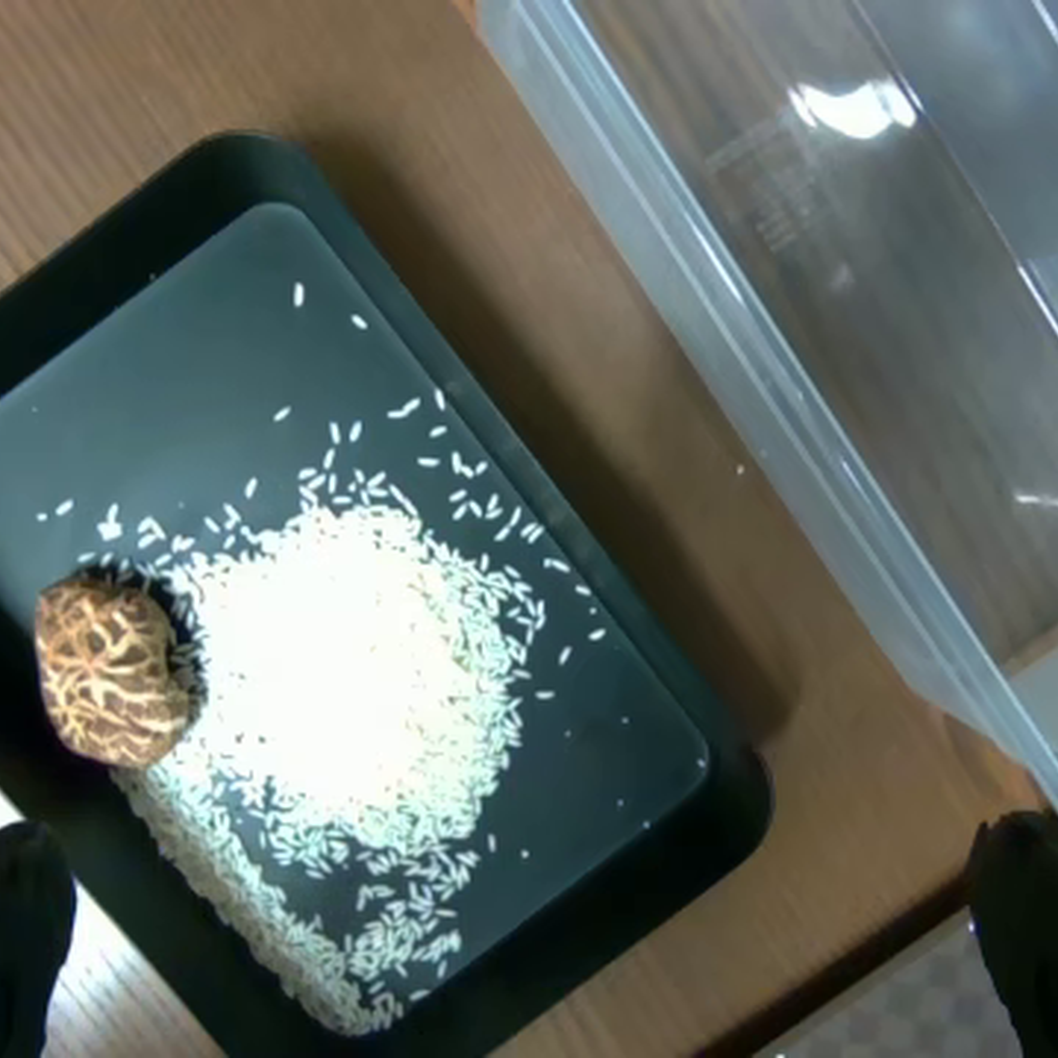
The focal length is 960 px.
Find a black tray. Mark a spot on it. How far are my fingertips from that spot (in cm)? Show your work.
Where the fingertips would meet: at (514, 868), depth ≈ 9.5 cm
Black tray: at (57, 409), depth ≈ 31.2 cm
Forward = object depth − fingertip depth = 31.2 − 9.5 = 21.7 cm
Right of the fingertips ≈ -15.3 cm
Down from the fingertips ≈ -7.4 cm
Straight-line distance = √(forward² + right² + down²) = √(21.7² + (-15.3)² + (-7.4)²) = 27.6 cm
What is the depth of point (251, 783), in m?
0.325
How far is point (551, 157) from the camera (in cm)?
31.9
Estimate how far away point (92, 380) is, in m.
0.312
